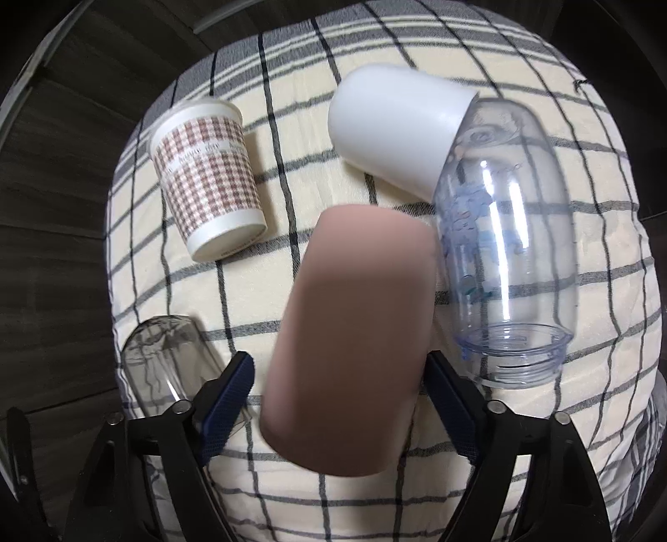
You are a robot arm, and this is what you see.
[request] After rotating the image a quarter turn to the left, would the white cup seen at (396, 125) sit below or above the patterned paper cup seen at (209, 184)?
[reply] Above.
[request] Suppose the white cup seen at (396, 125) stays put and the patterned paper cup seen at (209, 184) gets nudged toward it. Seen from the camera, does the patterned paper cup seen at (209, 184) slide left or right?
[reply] Right.
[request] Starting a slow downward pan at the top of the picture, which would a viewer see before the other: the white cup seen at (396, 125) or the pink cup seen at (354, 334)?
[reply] The white cup.
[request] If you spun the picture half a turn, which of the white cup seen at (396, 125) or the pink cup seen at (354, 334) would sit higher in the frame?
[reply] The pink cup.
